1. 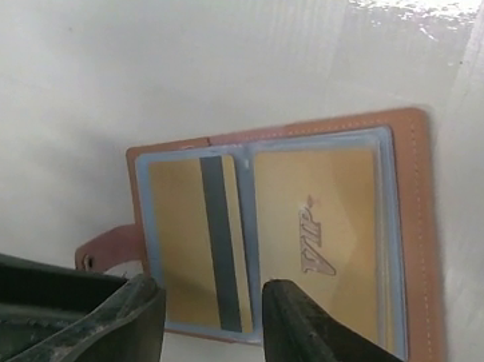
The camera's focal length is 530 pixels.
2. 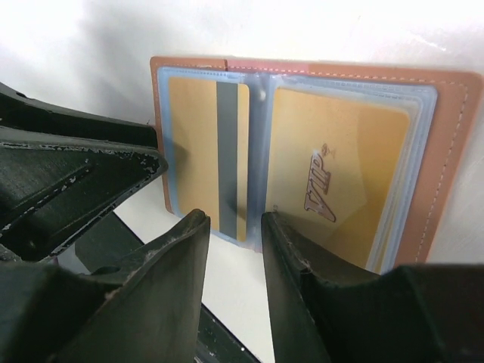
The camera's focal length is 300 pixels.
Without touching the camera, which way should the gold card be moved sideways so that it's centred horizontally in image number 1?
left
